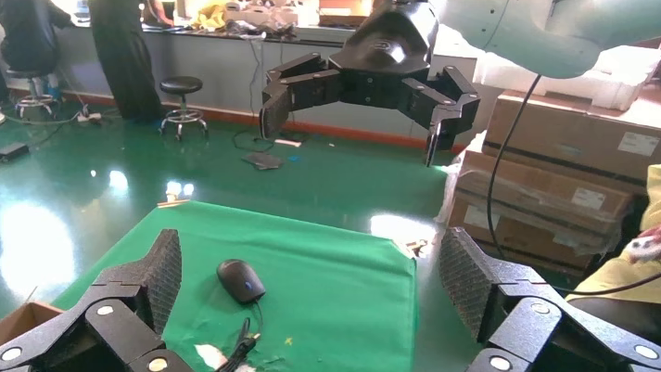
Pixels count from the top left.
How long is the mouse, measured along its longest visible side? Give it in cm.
9.4 centimetres

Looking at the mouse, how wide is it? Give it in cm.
5.9 centimetres

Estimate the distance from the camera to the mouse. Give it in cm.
69.5 centimetres

